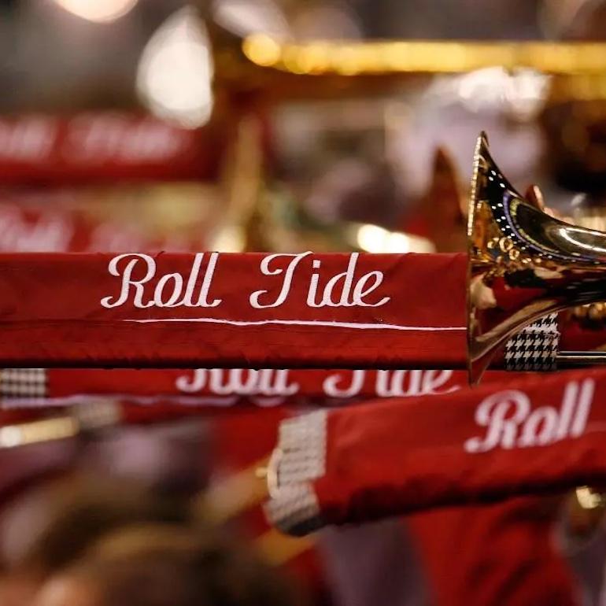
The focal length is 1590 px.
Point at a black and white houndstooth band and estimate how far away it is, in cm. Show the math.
Pixel: (298, 474)
Endpoints: (290, 533), (308, 414)
Size in pixels = sqrt((308 - 290)^2 + (533 - 414)^2) = 120 px
True size: about 10.5 cm
Depth = focal length * true size / size in pixels = 1590 * 10.5 / 120 = 139.1 cm
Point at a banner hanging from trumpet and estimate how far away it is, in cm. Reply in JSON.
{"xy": [198, 310], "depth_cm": 135.7}
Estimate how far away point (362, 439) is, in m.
1.327
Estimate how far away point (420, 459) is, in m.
1.303
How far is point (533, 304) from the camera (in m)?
1.343
